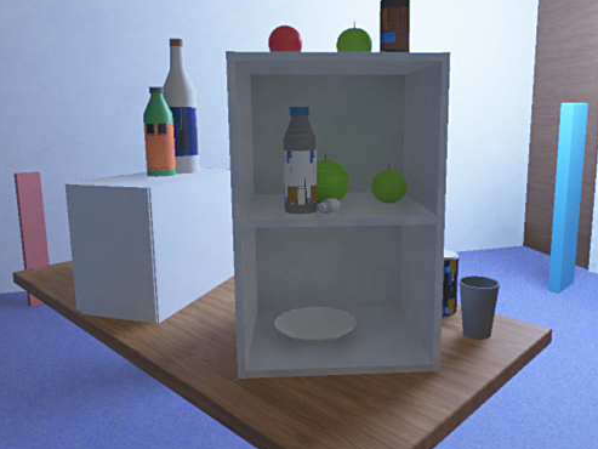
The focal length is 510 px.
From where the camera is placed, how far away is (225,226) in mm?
1236

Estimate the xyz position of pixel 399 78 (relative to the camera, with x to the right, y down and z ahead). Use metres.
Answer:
(0.189, -0.275, 0.935)

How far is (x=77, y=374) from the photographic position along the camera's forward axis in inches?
96.76

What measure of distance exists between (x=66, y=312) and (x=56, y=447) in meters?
1.10

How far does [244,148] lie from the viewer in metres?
0.81

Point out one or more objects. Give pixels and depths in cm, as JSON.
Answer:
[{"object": "bottle", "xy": [300, 164], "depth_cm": 75.9}, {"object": "plate", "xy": [315, 324], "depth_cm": 94.2}, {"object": "cup", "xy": [478, 305], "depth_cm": 87.8}]

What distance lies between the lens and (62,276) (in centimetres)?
132.1

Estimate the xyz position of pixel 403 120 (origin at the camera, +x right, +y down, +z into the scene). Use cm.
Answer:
(19.9, -19.8, 95.2)

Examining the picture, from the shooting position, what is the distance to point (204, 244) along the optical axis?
1151 millimetres

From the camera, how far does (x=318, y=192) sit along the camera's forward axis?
32.43 inches

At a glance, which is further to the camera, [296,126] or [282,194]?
[282,194]

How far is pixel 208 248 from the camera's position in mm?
1167

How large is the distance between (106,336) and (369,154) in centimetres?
60.0

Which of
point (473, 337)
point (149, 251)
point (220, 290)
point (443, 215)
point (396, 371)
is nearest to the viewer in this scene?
point (443, 215)

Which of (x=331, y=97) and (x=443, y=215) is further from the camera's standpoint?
(x=331, y=97)

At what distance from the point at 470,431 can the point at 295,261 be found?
1.33 meters

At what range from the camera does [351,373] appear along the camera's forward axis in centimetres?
79.3

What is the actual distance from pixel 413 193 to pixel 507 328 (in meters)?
0.32
